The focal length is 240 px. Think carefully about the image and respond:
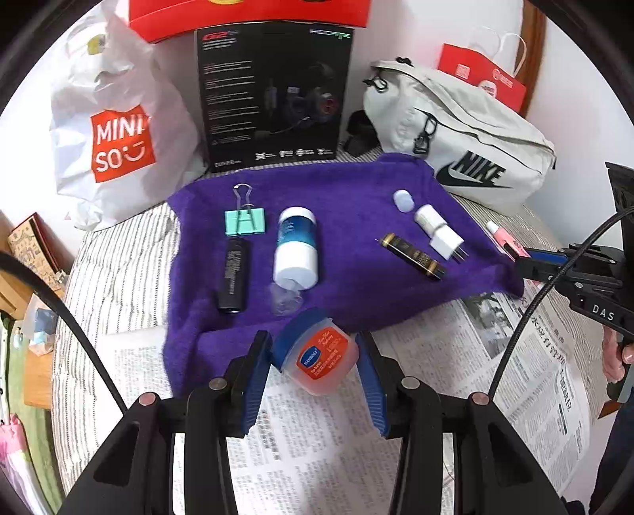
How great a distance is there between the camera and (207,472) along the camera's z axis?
0.040 meters

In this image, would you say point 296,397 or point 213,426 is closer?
point 213,426

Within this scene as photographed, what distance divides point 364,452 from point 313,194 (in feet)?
0.932

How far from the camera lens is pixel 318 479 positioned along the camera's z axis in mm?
126

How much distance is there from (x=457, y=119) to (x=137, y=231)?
492 mm

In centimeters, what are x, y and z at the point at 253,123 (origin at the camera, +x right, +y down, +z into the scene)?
(-8.5, -21.7, 29.2)

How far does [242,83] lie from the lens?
0.773ft

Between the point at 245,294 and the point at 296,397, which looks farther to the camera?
the point at 245,294

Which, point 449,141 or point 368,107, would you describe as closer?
point 449,141

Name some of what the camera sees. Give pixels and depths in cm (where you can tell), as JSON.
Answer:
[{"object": "purple towel", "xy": [349, 206], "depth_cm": 29.3}, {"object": "Miniso bag", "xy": [119, 131]}, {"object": "white Nike bag", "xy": [456, 131], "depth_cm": 27.3}, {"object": "blue-and-white bottle", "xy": [296, 248], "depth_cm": 20.0}, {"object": "black headset box", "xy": [274, 99], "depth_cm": 27.0}, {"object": "gold-black tube", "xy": [412, 256], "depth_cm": 23.8}]

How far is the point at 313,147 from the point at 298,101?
87 mm

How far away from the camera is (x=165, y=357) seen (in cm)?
12.8

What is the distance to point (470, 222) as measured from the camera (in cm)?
25.7

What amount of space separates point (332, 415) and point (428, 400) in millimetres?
116

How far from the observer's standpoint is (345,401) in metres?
0.165

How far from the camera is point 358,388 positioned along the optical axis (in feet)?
0.564

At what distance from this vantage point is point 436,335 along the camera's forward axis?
7.94 inches

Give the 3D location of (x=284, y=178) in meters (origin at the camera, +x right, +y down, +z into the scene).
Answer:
(-0.036, -0.121, 0.286)
